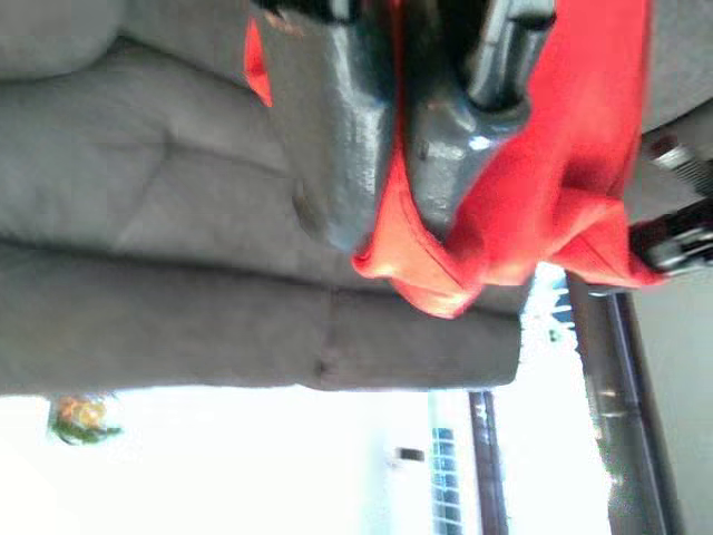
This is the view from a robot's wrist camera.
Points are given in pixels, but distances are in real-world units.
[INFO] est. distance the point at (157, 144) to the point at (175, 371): 387 millimeters
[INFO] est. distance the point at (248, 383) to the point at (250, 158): 424 millimeters
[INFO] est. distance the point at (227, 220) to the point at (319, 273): 225 millimeters
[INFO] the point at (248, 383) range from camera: 842 millimeters
